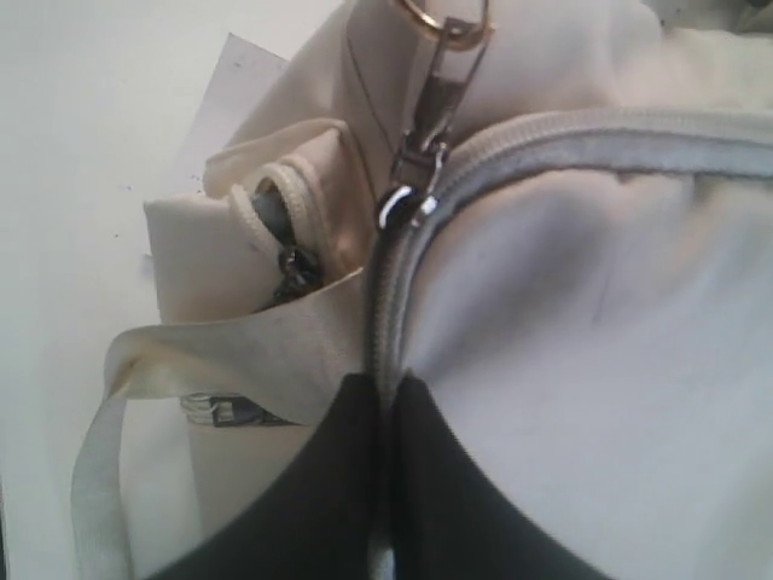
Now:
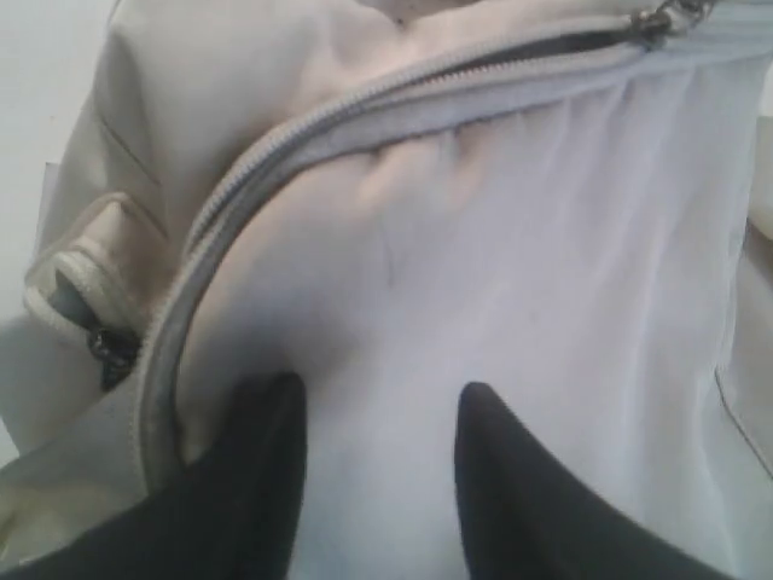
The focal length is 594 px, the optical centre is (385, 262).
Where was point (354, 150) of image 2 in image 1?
[602, 166]
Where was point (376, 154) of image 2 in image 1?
[622, 176]
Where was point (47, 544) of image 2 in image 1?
[173, 401]
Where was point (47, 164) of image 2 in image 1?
[231, 35]
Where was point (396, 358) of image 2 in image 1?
[563, 367]
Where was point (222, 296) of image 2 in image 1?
[448, 280]
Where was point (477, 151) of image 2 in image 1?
[718, 192]
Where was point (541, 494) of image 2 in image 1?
on the gripper
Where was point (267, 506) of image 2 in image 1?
on the gripper
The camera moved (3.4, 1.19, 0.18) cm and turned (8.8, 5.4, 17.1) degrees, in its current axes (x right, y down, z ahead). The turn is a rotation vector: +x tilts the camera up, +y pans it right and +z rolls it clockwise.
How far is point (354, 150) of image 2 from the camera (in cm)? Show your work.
Same point in image 1: (602, 166)
Lens distortion: small
With the camera's turn undone = (602, 166) rotated by (-8.8, -5.4, -17.1) degrees = (515, 210)
Shift in x = 515 − 354 = 161 px
Pixels from centre = 515 − 385 = 130 px
Depth = (focal length × move right − pixels from centre × move ahead) / shift = (594 × 3.4 − 130 × 0.18) / 161 = (2019.6 − 23.4) / 161 = 1996.2 / 161 = 12.4 cm
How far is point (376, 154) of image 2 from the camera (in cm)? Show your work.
Same point in image 1: (622, 176)
Lens distortion: small
With the camera's turn undone = (622, 176) rotated by (-8.8, -5.4, -17.1) degrees = (536, 213)
Shift in x = 536 − 376 = 160 px
Pixels from centre = 536 − 385 = 151 px
Depth = (focal length × move right − pixels from centre × move ahead) / shift = (594 × 3.4 − 151 × 0.18) / 160 = (2019.6 − 27.18) / 160 = 1992.42 / 160 = 12.5 cm
